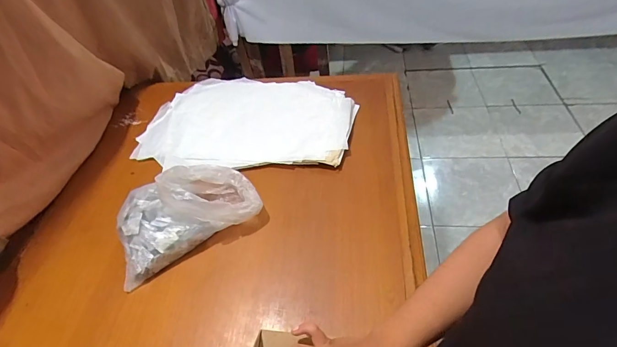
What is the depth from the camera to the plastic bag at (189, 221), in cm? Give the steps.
Edge pixels: (123, 285), (262, 200)
Real size parallel to the image plane ≈ 30.3 cm
Size in pixels = √((262 - 123)² + (285 - 200)²) = 163 px
Focal length ≈ 360 px
Depth = focal length × real size / size in pixels = 360 × 30.3 / 163 = 66.9 cm
